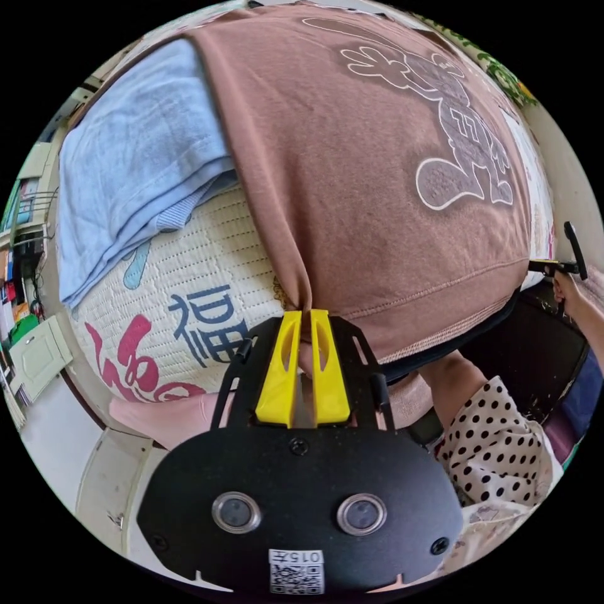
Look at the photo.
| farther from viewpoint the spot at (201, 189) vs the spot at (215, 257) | The spot at (215, 257) |
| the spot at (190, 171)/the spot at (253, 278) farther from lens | The spot at (253, 278) |
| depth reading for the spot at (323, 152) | 10.0 centimeters |
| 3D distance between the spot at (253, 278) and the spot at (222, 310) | 4.3 centimeters |
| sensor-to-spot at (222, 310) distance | 15.6 centimeters |
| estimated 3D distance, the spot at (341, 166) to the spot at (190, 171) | 11.2 centimeters |
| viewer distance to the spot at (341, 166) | 10.4 centimeters |
